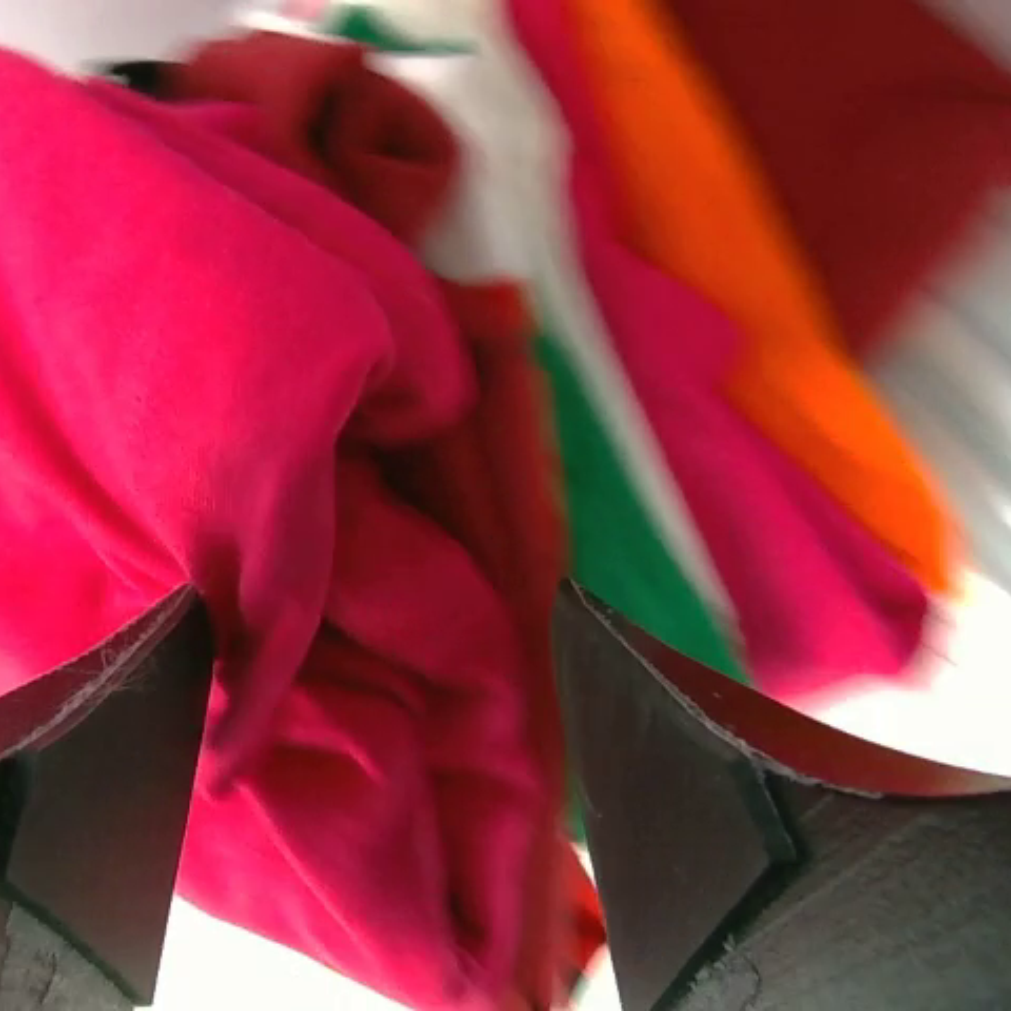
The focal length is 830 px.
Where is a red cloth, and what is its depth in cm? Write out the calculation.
Location: (885, 125)
Opposite edges: (768, 176), (989, 57)
Span in the image = √((989 - 768)² + (176 - 57)²) = 251 px
Actual span ≈ 5.5 cm
Depth = focal length × actual span / span in the image = 830 × 5.5 / 251 = 18.2 cm
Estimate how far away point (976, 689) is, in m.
0.21
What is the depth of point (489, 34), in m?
0.19
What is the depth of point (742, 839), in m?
0.07
